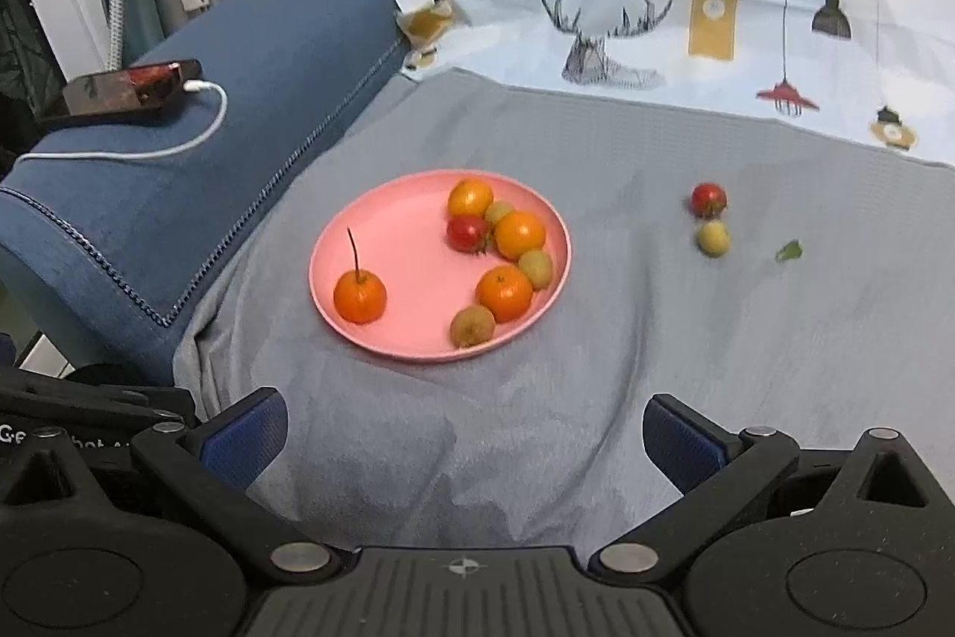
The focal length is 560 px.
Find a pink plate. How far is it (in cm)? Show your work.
Pixel: (397, 242)
Opposite edges: (311, 292), (569, 240)
Apparent size = √((569 - 311)² + (292 - 240)²) = 263 px
Physical size ≈ 19.7 cm
Depth = focal length · physical size / apparent size = 560 · 19.7 / 263 = 41.9 cm
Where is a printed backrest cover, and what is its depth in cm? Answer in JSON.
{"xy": [695, 10], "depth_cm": 62.6}
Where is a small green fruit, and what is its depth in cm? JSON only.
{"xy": [712, 238], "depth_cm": 40.9}
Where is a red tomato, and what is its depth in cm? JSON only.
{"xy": [708, 198], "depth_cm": 43.6}
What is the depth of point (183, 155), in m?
0.383
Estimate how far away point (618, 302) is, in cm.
39.5
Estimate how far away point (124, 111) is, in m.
0.367
